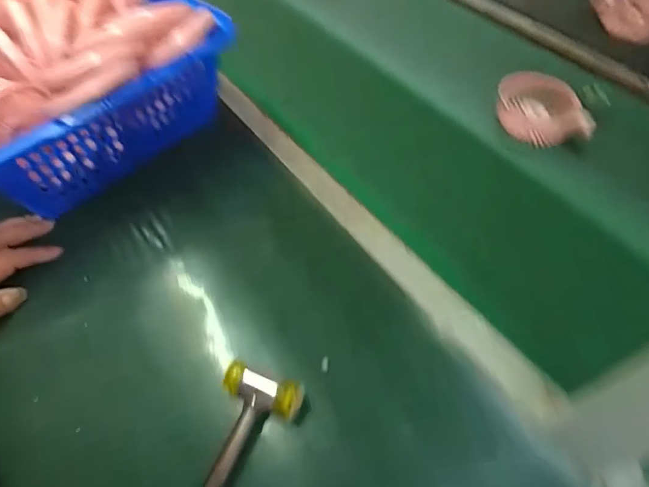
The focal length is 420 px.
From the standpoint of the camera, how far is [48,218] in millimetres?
430

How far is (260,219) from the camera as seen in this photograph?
428mm

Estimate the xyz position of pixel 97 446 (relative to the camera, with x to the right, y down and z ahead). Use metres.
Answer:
(-0.179, 0.161, 0.345)

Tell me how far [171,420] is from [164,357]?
5.2 centimetres

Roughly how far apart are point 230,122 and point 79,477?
1.239 feet

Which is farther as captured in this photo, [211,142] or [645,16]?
[645,16]

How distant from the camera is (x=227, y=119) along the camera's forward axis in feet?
1.691

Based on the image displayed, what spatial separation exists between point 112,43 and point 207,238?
18.0 centimetres

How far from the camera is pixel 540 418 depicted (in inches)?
11.64

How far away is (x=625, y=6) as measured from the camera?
614mm

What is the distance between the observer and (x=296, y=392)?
31.3 centimetres

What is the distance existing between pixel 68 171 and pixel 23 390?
0.623ft

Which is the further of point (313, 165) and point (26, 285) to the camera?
point (313, 165)

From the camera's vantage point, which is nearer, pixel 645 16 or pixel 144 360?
pixel 144 360

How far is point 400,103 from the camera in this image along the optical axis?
0.546 m

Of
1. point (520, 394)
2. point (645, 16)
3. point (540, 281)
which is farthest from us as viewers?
point (645, 16)

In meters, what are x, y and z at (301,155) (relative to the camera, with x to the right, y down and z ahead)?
(-0.025, -0.100, 0.483)

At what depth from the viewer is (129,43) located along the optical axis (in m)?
0.354

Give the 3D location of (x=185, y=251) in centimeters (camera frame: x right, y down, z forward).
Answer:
(-13.3, 0.7, 41.7)

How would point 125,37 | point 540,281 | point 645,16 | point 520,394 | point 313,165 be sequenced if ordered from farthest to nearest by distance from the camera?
1. point 645,16
2. point 313,165
3. point 540,281
4. point 125,37
5. point 520,394

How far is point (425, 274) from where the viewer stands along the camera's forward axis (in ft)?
1.274

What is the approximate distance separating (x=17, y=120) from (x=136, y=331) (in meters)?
0.207

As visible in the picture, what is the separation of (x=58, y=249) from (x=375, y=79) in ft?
1.401
